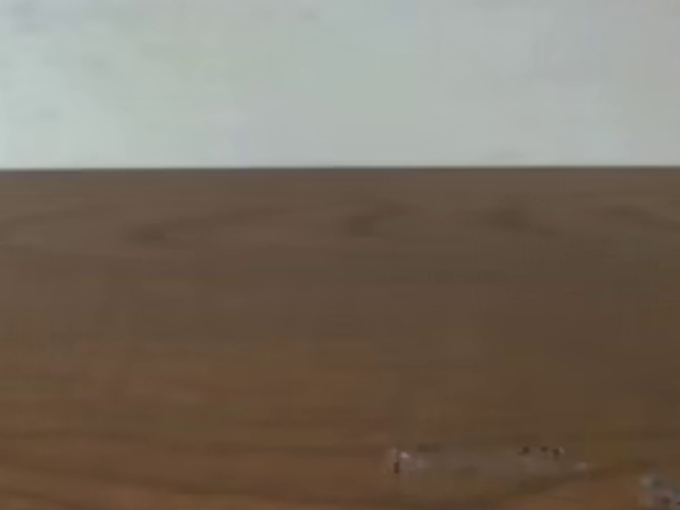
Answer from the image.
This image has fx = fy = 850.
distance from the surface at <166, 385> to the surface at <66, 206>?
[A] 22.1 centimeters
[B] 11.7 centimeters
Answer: A
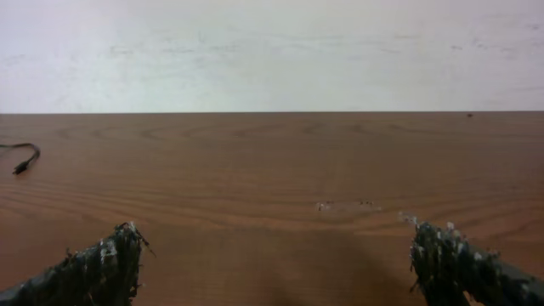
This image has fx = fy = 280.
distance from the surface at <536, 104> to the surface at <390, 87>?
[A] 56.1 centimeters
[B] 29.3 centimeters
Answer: B
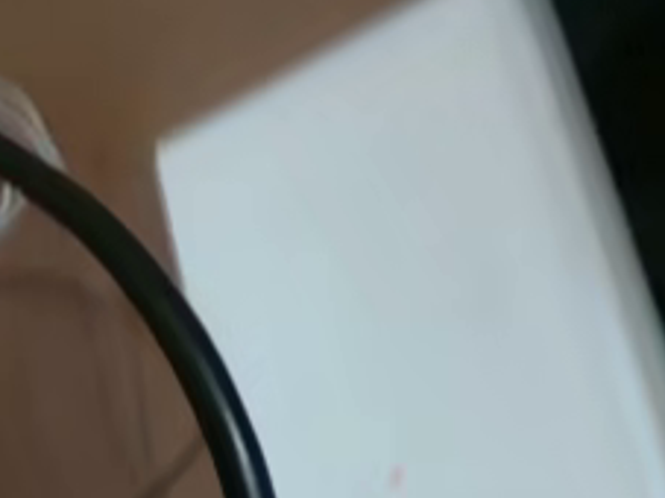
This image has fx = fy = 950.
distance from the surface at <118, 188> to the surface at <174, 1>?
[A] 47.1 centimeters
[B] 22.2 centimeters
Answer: B
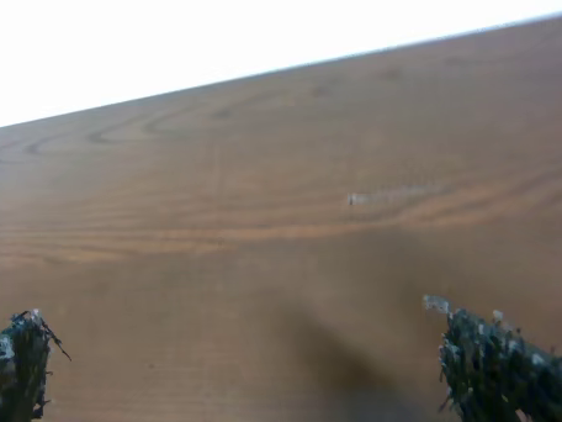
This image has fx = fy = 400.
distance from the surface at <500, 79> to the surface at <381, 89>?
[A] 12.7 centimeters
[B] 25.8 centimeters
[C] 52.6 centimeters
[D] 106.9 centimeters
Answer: A
